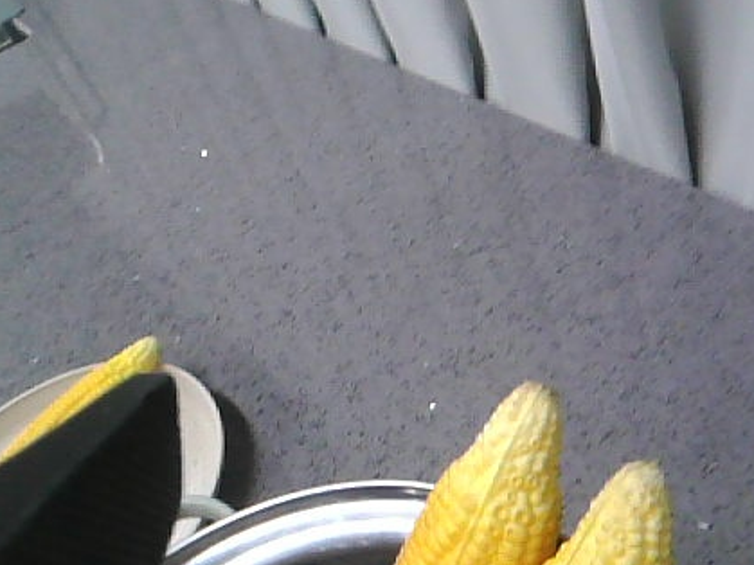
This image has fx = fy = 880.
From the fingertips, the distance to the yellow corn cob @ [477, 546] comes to 13.8cm.
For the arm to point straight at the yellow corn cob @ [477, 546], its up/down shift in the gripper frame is 10.1cm down.
